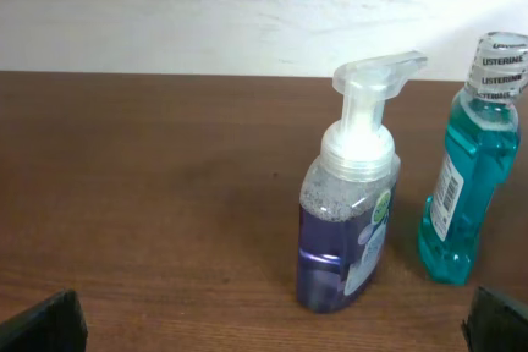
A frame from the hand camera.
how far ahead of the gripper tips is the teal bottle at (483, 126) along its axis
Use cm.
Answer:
roughly 15.0 centimetres
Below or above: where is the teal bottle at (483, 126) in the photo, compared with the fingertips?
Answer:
above
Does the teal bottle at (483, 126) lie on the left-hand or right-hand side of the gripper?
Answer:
right
